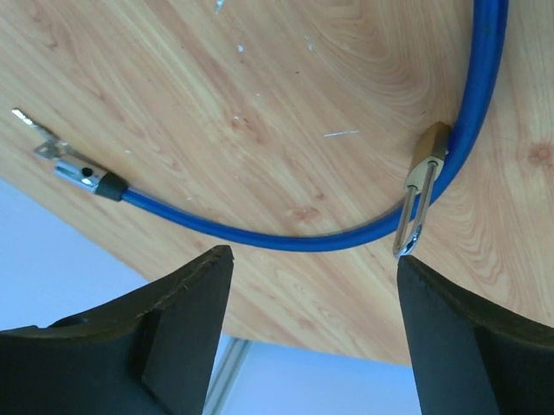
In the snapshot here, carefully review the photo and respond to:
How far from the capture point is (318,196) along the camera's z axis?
0.898ft

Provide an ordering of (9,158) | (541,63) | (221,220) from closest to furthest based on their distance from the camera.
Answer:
(541,63)
(221,220)
(9,158)

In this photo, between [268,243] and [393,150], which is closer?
[393,150]

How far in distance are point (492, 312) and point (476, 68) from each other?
0.107 metres

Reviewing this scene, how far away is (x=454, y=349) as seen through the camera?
0.082 meters

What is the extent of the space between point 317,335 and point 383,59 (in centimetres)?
44.4

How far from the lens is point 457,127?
171 mm

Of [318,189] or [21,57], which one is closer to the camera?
[318,189]

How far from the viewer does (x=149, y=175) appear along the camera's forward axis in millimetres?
352

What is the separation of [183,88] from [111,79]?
59mm

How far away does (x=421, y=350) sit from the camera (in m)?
0.109

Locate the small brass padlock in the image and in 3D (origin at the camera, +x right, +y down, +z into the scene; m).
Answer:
(426, 161), at (0.072, -0.022, 0.173)

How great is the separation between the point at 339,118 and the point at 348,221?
9.8cm

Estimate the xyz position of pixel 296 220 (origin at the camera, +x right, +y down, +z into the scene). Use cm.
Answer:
(1.7, 1.0, 31.1)

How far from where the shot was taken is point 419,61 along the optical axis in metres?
0.162

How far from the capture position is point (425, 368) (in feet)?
0.342

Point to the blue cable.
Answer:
(289,242)

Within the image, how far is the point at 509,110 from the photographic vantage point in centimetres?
16.1

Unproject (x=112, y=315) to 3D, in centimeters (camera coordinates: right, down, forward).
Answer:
(-3.4, 2.3, 8.2)
